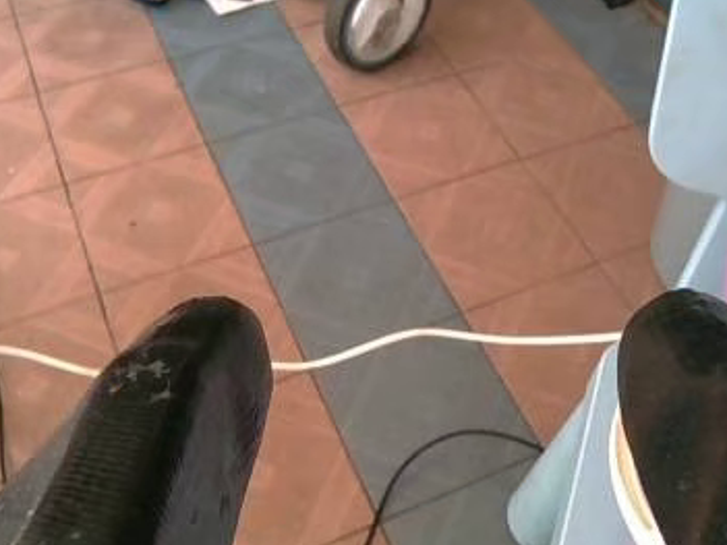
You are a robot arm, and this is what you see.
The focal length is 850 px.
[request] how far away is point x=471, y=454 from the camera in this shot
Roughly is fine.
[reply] 0.91 meters or so.
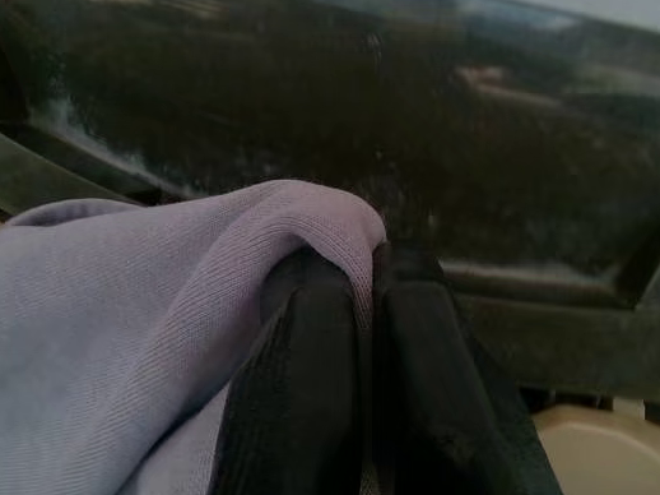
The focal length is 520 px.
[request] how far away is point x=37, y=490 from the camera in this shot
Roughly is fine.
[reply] 0.10 meters or so.
